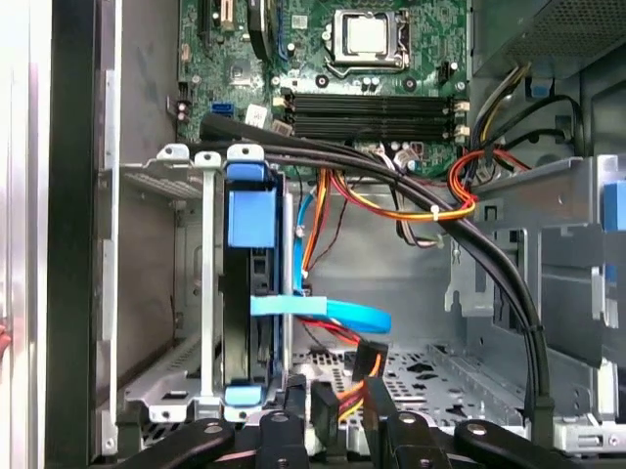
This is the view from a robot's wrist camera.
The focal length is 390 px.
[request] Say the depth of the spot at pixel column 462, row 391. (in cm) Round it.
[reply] 24 centimeters
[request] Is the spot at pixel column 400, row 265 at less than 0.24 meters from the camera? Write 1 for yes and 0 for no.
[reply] 0
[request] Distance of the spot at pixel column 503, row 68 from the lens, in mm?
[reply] 324 millimeters
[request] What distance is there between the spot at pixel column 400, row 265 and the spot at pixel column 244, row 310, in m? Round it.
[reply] 0.19 meters
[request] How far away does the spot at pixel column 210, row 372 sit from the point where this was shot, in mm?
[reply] 185 millimeters
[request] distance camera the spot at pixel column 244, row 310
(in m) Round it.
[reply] 0.19 meters
